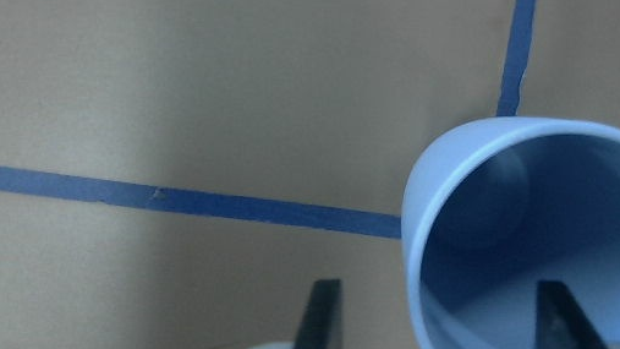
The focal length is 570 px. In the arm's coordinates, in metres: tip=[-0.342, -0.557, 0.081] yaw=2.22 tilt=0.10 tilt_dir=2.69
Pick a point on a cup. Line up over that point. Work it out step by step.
Cup: at (519, 201)
Spot straight below the gripper: (437, 311)
Offset right in the picture: about 0.050 m
Offset up in the picture: about 0.011 m
Picture right, in the arm's axes = (cos(yaw), sin(yaw)) = (cos(2.22), sin(2.22)) = (-0.605, 0.797)
Picture up, in the arm's axes = (-sin(yaw), cos(yaw)) = (-0.797, -0.605)
Move = offset right * picture right + offset up * picture up = 0.050 * (-0.605, 0.797) + 0.011 * (-0.797, -0.605) = (-0.039, 0.033) m
Goal = tip + move = (-0.342, -0.557) + (-0.039, 0.033) = (-0.381, -0.524) m
Distance to move = sqrt((-0.039)^2 + 0.033^2) = 0.051 m
Lined up already (within 0.02 m)? 0.051 >= 0.02, so no
